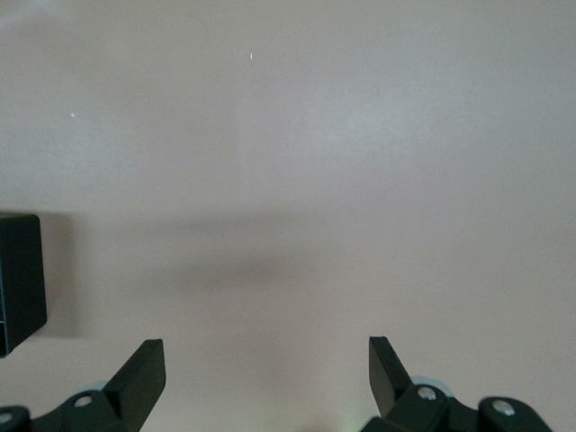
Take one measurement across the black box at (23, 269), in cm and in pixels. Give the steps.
True size ≈ 22.2 cm
Edge pixels: (23, 215), (23, 340)
Apparent size = 340 − 215 = 125 px
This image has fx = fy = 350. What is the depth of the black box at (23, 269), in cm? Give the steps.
Depth = focal length × true size ÷ apparent size = 350 × 22.2 ÷ 125 = 62.2 cm
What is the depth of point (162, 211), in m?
0.638
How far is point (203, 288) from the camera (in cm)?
65.9
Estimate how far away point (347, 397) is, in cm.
68.1
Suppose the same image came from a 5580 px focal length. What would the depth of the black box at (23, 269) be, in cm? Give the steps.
Depth = focal length × true size ÷ apparent size = 5580 × 22.2 ÷ 125 = 991.0 cm
